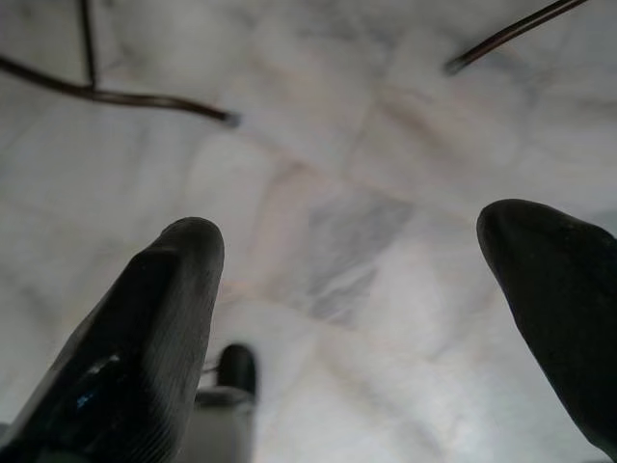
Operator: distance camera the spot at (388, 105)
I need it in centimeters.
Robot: 81.2 cm.
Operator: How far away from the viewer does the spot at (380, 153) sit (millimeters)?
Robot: 769 mm.
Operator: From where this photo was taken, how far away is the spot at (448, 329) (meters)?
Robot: 0.648 m.
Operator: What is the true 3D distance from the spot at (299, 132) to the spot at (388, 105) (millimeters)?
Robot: 200 mm.
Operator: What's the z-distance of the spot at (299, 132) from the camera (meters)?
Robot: 0.784 m.
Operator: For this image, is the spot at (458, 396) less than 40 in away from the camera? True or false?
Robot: True.
